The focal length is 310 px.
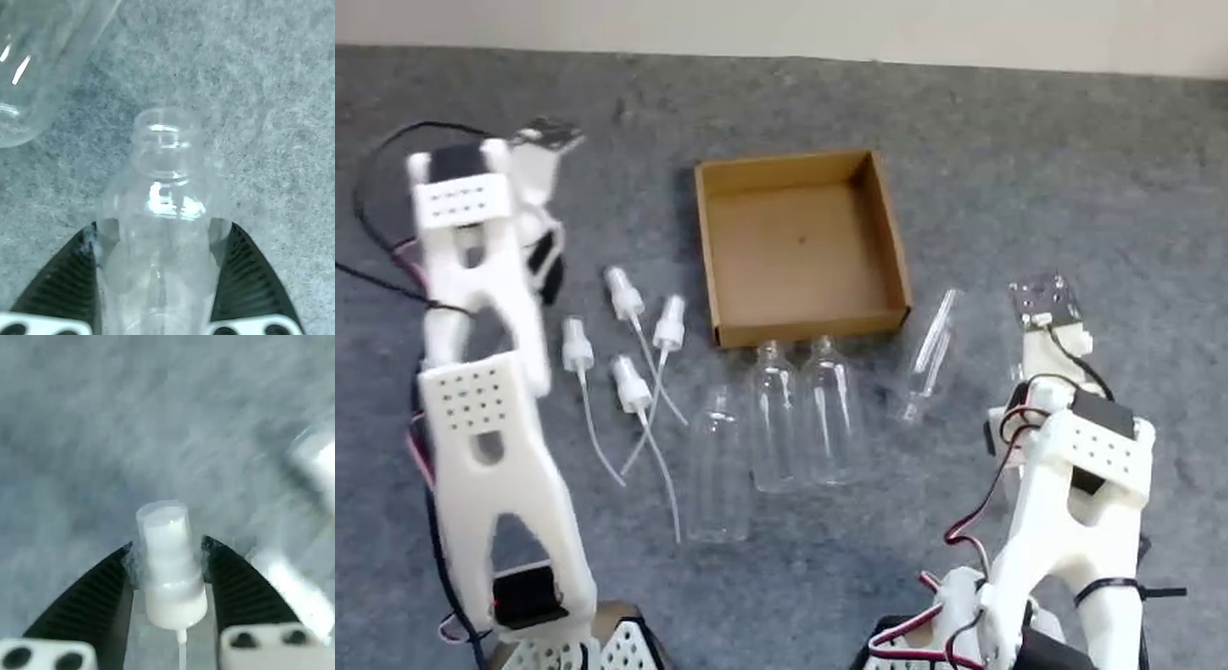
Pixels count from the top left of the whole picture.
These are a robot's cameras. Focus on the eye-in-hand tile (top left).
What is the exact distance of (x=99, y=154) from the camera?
14.2 centimetres

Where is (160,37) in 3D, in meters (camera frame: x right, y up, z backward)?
(-0.003, 0.057, -0.138)

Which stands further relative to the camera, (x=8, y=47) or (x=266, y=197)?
(x=266, y=197)

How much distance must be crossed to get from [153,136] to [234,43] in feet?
0.186

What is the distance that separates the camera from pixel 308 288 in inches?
6.61

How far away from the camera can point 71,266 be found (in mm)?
96

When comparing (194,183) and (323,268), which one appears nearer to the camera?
(194,183)

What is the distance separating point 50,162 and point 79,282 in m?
0.065

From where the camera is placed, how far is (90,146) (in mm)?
141

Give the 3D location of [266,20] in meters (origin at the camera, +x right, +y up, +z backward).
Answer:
(0.045, 0.067, -0.143)

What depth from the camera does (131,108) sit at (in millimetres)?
141

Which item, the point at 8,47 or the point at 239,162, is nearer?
the point at 8,47

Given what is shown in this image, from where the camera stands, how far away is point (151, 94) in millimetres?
141

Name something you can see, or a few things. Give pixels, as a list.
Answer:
- clear bottle [162, 237]

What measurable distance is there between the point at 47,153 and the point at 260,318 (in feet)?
0.351

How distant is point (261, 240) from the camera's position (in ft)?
0.524

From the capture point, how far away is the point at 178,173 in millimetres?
136

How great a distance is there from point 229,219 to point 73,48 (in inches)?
4.15
